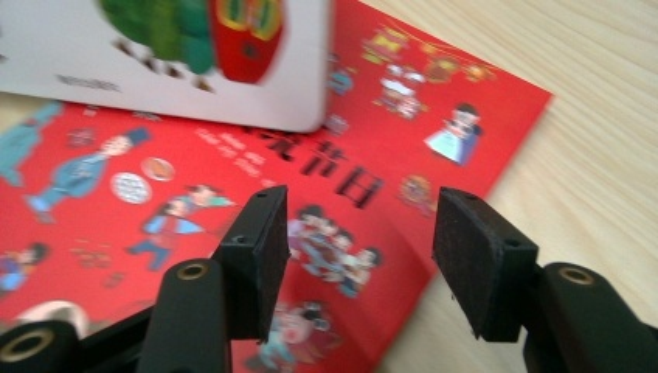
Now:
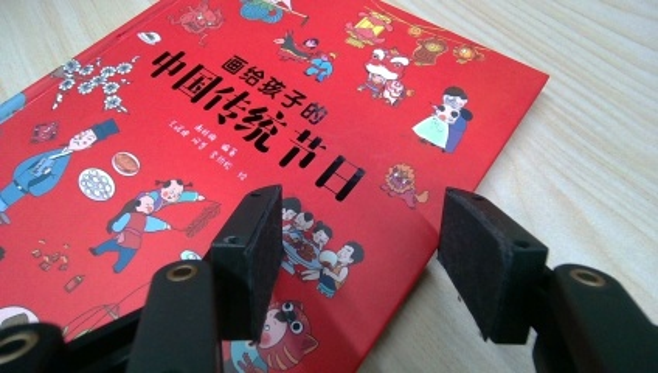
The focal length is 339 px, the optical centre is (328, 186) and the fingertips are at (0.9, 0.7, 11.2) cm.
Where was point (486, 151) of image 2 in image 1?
[494, 164]
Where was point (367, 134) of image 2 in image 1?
[384, 146]
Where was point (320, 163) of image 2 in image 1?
[341, 173]
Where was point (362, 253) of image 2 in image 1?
[380, 258]
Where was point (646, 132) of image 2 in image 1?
[643, 150]
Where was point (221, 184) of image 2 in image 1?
[248, 190]
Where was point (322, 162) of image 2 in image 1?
[342, 172]
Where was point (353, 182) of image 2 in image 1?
[371, 191]
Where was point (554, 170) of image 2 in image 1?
[557, 183]
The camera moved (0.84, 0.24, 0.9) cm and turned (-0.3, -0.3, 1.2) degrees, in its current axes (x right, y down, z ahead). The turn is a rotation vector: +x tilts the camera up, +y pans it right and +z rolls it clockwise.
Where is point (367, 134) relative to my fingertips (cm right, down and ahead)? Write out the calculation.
Match in image 1: (384, 146)
Lens distortion: small
With the camera's turn undone = (384, 146) rotated by (0.3, 0.3, -1.2) degrees = (385, 143)
Disparity in x = 385 − 367 = 18 px
Pixels from centre = 385 − 328 = 57 px
Depth = (focal length × move right − pixels from centre × move ahead) ÷ disparity = (339 × 0.84 − 57 × 0.9) ÷ 18 = (284.76 − 51.3) ÷ 18 = 233.46 ÷ 18 = 13.0 cm
Right of the camera = (x − centre x) × depth ÷ focal length = (367 − 328) × 13.0 ÷ 339 = 1.5 cm
Down from the camera = (y − centre y) × depth ÷ focal length = (134 − 186) × 13.0 ÷ 339 = -2.0 cm
Offset = (right, down, depth) − fingertips = (1.5, -2.0, 13.0) − (0.9, 0.7, 11.2) = (0.6, -2.7, 1.8) cm
Between the fingers? no
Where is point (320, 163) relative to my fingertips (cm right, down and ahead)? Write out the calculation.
Match in image 1: (341, 173)
Lens distortion: small
With the camera's turn undone = (341, 173) rotated by (0.3, 0.3, -1.2) degrees = (342, 171)
Disparity in x = 342 − 320 = 22 px
Pixels from centre = 342 − 328 = 14 px
Depth = (focal length × move right − pixels from centre × move ahead) ÷ disparity = (339 × 0.84 − 14 × 0.9) ÷ 22 = (284.76 − 12.6) ÷ 22 = 272.16 ÷ 22 = 12.4 cm
Right of the camera = (x − centre x) × depth ÷ focal length = (320 − 328) × 12.4 ÷ 339 = -0.3 cm
Down from the camera = (y − centre y) × depth ÷ focal length = (163 − 186) × 12.4 ÷ 339 = -0.8 cm
Offset = (right, down, depth) − fingertips = (-0.3, -0.8, 12.4) − (0.9, 0.7, 11.2) = (-1.2, -1.5, 1.2) cm
Between the fingers? no
